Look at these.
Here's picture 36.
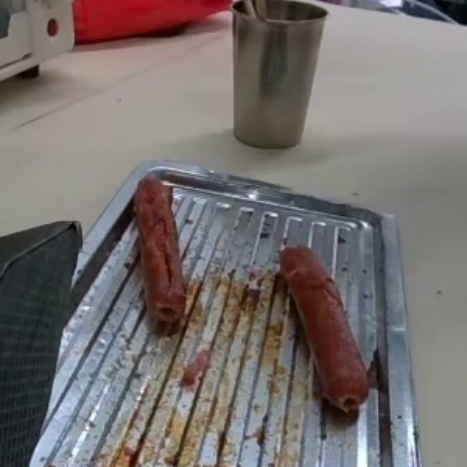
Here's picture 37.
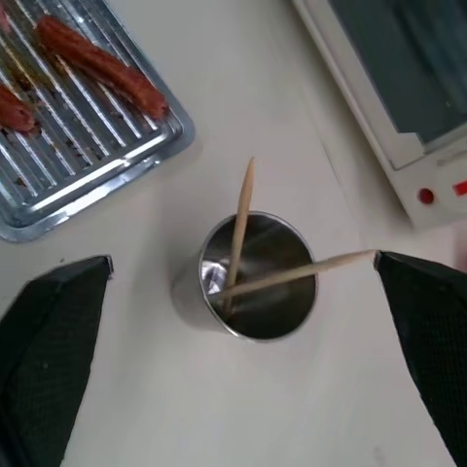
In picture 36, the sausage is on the right.
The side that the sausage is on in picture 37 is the left.
